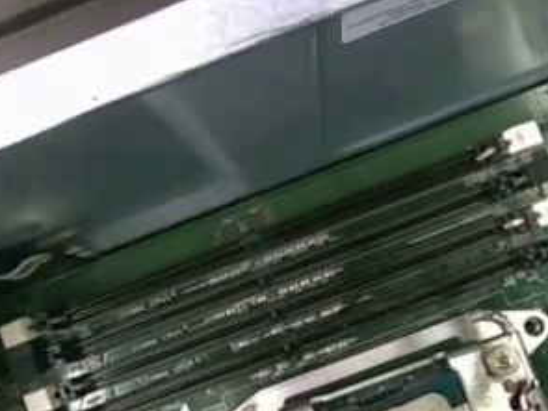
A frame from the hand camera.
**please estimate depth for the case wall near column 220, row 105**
12.2 cm

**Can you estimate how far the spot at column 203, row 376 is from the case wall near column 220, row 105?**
11.2 cm

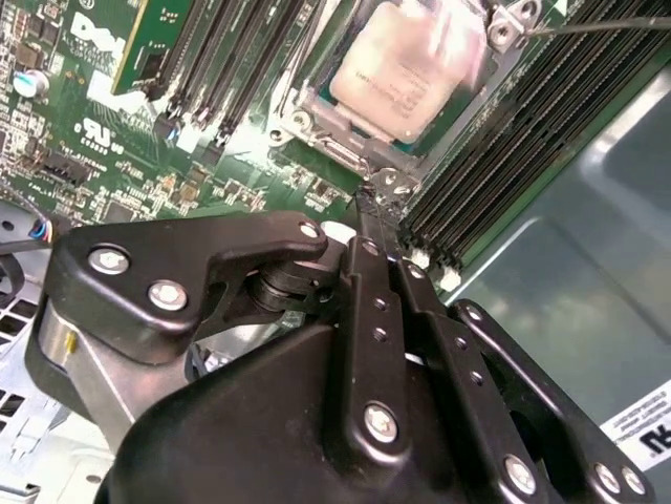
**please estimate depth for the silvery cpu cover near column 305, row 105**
16.7 cm

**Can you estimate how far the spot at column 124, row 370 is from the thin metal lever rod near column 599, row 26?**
15.7 cm

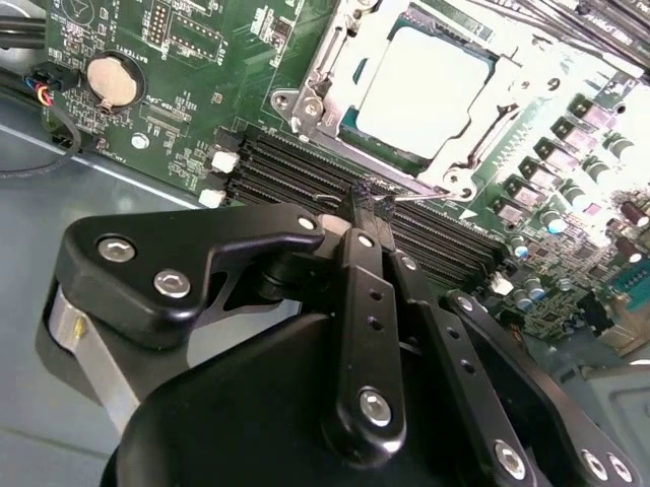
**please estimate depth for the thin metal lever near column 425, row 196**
19.1 cm

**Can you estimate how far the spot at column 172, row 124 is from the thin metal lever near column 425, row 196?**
12.0 cm

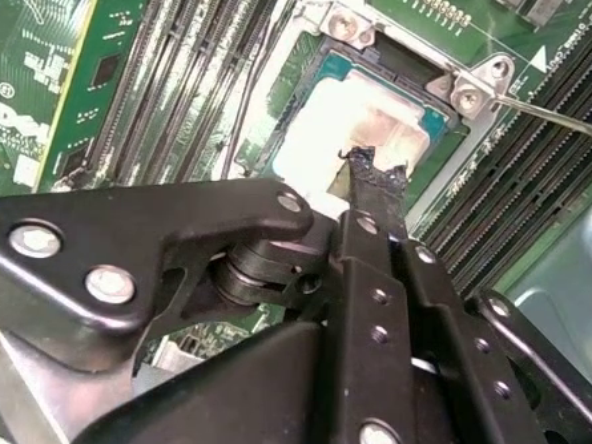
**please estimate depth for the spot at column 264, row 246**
10.6 cm

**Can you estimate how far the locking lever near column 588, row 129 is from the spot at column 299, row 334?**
9.0 cm

